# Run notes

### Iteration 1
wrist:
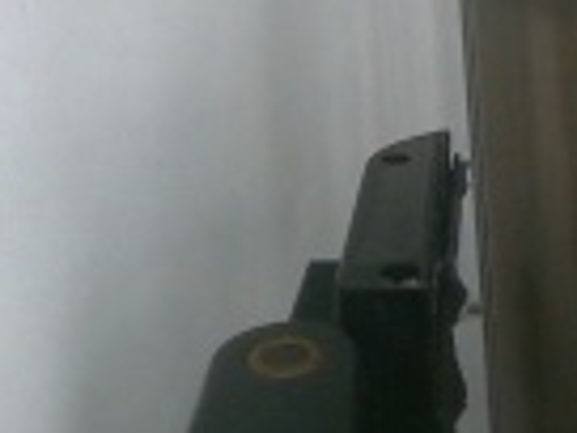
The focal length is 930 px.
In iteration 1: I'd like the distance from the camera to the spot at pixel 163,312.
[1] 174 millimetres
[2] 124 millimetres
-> [2]

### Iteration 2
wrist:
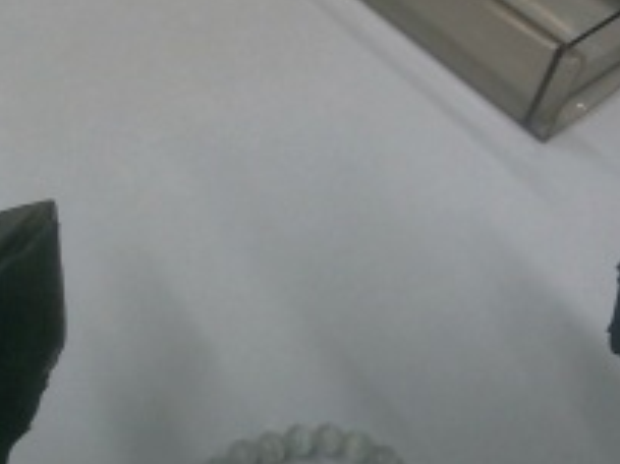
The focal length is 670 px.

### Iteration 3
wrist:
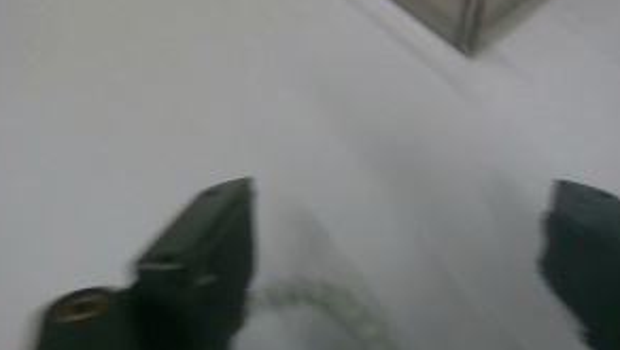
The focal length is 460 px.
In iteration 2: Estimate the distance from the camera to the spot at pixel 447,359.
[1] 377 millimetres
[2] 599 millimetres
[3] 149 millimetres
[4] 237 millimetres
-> [3]

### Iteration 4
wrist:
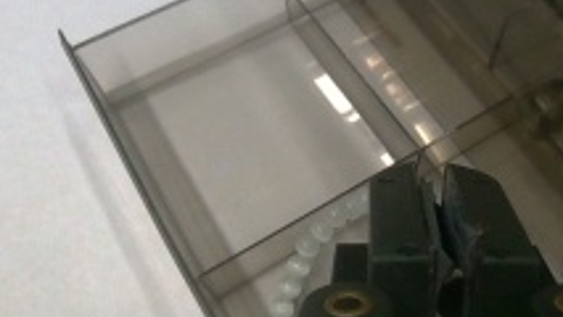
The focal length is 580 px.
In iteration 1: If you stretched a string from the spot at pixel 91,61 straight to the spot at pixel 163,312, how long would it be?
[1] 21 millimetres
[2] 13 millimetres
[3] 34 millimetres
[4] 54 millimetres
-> [3]
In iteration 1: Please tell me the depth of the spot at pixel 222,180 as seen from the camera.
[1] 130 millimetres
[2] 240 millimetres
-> [1]
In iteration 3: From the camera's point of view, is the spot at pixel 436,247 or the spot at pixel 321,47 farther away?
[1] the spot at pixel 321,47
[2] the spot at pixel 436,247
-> [1]
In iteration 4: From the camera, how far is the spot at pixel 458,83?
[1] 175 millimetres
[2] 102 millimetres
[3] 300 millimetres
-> [1]
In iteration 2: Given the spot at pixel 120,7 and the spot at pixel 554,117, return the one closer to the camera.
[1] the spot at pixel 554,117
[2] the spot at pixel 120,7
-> [1]
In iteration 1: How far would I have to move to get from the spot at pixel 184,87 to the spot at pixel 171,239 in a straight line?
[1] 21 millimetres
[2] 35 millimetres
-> [1]
